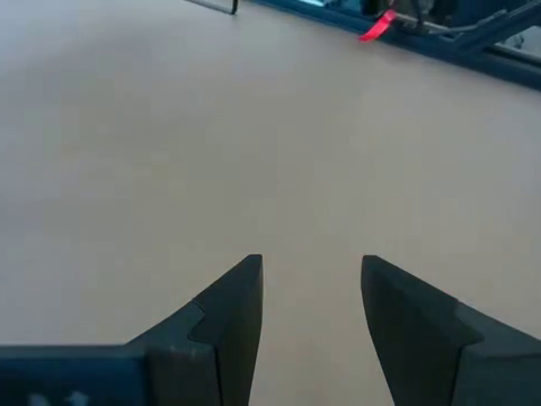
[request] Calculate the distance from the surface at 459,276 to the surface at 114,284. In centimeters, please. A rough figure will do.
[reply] Close to 16 cm.
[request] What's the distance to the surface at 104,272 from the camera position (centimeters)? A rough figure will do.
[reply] Its depth is about 16 cm.
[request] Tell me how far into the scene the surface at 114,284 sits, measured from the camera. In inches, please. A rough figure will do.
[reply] 6 in, roughly.
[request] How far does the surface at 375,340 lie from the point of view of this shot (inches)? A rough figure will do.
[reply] Close to 4 in.
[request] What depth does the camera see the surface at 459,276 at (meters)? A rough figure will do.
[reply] Looks like 0.18 m.
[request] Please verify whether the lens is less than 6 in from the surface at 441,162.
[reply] no
